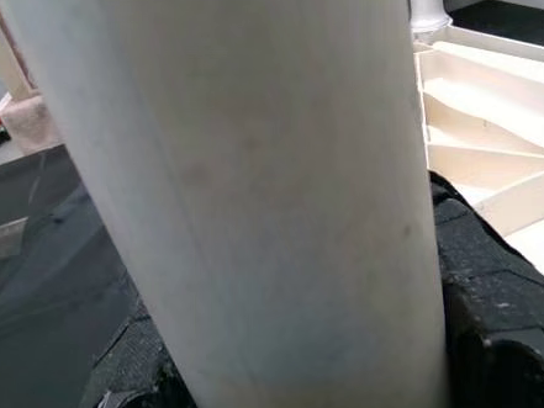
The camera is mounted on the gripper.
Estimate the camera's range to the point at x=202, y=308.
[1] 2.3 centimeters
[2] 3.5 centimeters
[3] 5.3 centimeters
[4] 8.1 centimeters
[3] 5.3 centimeters
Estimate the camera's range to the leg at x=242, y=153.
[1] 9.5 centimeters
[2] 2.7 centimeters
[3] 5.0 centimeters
[3] 5.0 centimeters
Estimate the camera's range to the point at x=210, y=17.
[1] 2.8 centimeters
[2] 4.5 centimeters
[2] 4.5 centimeters
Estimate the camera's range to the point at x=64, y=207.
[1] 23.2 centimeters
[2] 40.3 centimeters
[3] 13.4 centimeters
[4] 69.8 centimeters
[2] 40.3 centimeters
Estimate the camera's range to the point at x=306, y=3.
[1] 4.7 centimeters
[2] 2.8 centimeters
[1] 4.7 centimeters
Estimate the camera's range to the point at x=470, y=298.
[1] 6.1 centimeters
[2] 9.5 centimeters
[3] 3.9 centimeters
[1] 6.1 centimeters
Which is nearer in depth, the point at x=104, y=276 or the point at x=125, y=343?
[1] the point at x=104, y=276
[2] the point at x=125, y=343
[2] the point at x=125, y=343
